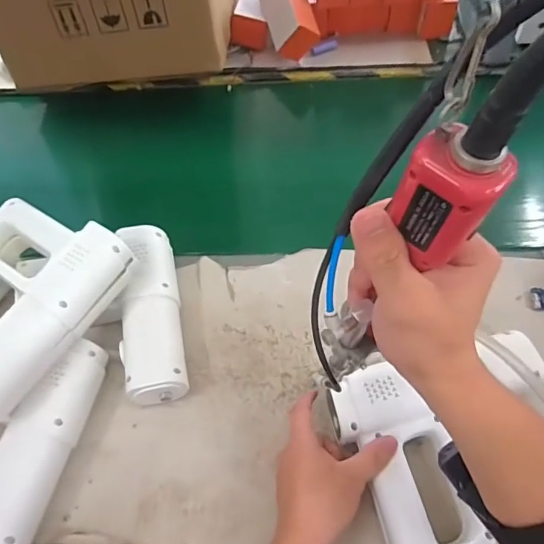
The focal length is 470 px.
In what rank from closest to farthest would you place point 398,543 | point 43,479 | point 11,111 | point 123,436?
point 398,543
point 43,479
point 123,436
point 11,111

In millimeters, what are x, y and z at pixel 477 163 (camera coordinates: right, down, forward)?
(82, -43, 195)

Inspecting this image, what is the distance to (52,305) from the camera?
0.452 m

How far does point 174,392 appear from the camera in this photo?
0.483 metres

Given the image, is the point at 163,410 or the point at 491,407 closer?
the point at 491,407

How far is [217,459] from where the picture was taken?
479 millimetres

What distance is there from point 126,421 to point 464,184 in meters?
0.427

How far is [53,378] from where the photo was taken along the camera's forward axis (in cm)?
46.0

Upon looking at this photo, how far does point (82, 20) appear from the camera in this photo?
0.736 meters

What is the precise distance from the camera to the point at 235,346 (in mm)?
545

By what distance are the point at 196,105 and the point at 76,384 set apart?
590mm

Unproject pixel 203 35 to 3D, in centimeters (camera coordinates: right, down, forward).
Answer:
(-10.9, -37.2, 75.6)

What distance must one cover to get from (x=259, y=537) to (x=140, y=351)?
216 mm

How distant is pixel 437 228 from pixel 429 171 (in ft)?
0.093

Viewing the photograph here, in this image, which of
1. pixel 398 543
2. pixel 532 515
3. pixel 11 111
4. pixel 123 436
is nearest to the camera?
pixel 532 515

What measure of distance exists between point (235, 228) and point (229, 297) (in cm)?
45.6

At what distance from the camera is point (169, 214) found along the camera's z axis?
0.900 m

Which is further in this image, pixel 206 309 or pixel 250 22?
pixel 250 22

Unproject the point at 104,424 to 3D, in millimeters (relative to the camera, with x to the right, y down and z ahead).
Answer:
(-180, 163, 491)

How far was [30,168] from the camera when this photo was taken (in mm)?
889

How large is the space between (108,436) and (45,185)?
599 mm

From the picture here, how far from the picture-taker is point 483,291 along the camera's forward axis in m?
0.260

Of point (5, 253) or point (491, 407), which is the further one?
point (5, 253)
